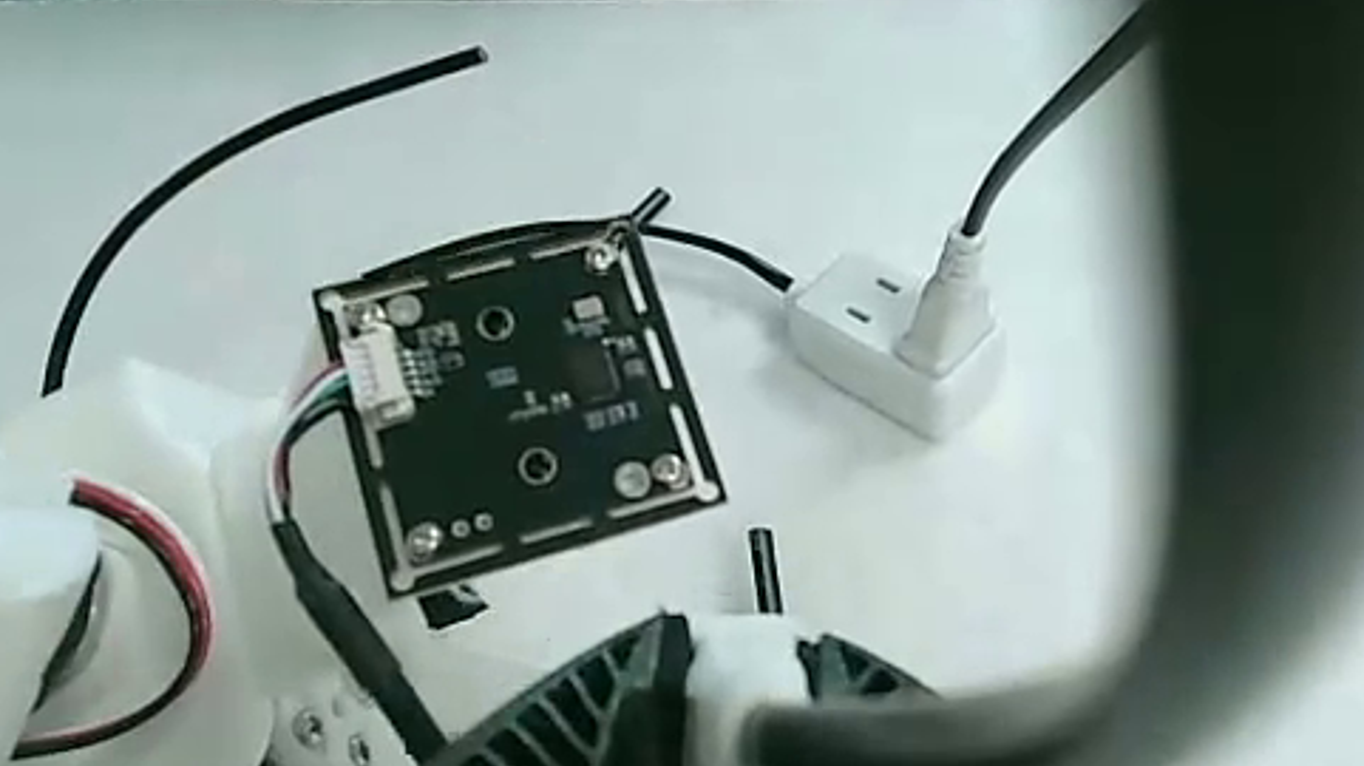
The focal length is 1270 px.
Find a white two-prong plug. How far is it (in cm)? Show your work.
Position in the image: (911, 347)
Edges: (881, 262), (919, 431)
Apparent size = √((919 - 881)² + (431 - 262)²) = 173 px
Real size ≈ 4.5 cm
Distance from the camera = focal length · real size / apparent size = 1270 · 4.5 / 173 = 33.0 cm
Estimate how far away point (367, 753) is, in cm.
20.7
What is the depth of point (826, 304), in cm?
31.8
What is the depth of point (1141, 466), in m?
0.306
